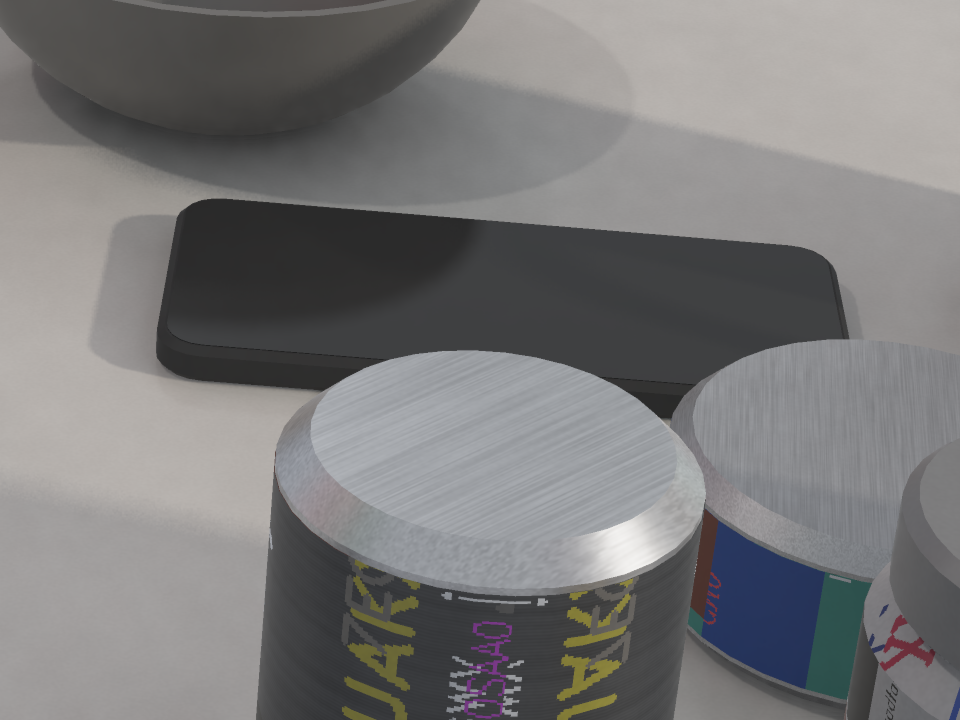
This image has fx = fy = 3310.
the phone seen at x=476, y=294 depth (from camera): 27.7 in
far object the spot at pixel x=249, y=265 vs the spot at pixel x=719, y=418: The spot at pixel x=249, y=265
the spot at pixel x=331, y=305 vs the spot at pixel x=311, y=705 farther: The spot at pixel x=331, y=305
